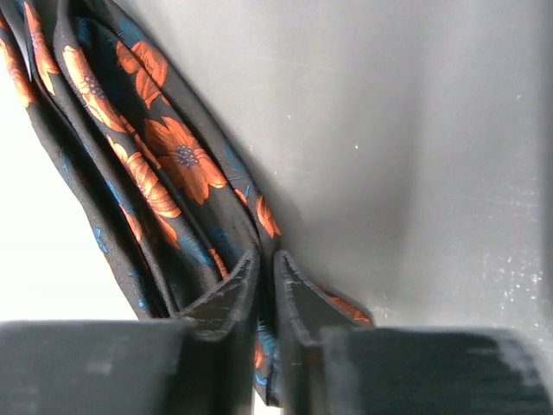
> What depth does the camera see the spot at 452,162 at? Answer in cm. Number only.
10.9
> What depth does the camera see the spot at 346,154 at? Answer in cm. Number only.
12.3
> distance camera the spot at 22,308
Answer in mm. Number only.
274
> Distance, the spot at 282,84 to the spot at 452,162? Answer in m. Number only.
0.065
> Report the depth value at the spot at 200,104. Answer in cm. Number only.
13.5
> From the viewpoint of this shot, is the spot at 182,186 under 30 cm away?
Yes
